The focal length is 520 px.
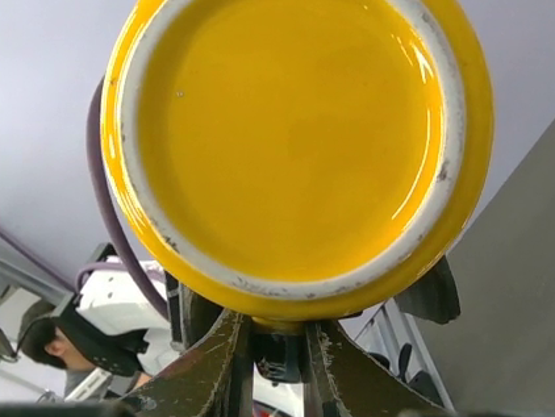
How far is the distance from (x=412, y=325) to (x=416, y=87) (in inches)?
26.67

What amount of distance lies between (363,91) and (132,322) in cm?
42.9

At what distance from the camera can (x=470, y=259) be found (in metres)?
0.687

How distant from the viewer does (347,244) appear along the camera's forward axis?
10.1cm

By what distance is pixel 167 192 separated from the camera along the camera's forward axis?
100 mm

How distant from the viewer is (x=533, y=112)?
2.350ft

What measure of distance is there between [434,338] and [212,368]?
0.628m

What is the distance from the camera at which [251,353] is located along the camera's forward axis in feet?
0.319

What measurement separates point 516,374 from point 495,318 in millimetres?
86

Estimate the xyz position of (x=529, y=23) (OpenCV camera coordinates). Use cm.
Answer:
(33.6, -24.7, 68.3)

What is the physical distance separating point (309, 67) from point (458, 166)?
0.033m

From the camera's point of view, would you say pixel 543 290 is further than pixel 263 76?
Yes

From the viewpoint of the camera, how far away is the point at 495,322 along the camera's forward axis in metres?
0.568

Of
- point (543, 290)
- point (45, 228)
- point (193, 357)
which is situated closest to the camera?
point (193, 357)

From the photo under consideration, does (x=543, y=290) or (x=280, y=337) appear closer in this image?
(x=280, y=337)

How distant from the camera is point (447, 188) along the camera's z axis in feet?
0.316

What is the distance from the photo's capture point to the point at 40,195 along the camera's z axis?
2.571ft

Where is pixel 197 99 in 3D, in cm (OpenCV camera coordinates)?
(-1.5, -2.1, 9.9)

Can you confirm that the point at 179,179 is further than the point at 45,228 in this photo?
No

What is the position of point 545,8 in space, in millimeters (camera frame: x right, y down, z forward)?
(354, -264, 676)

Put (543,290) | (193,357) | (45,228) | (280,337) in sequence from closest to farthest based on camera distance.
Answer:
(193,357)
(280,337)
(543,290)
(45,228)

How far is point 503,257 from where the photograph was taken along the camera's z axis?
24.51 inches
